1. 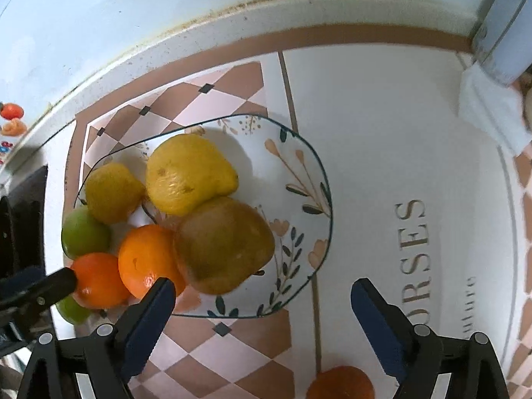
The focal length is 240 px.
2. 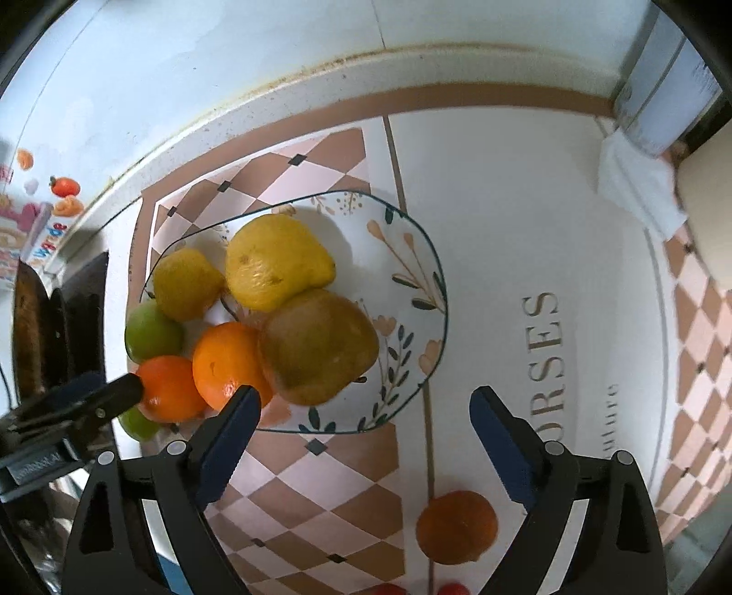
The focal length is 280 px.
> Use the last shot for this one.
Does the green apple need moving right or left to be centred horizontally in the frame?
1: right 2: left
1
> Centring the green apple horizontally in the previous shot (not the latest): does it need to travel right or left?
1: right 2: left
1
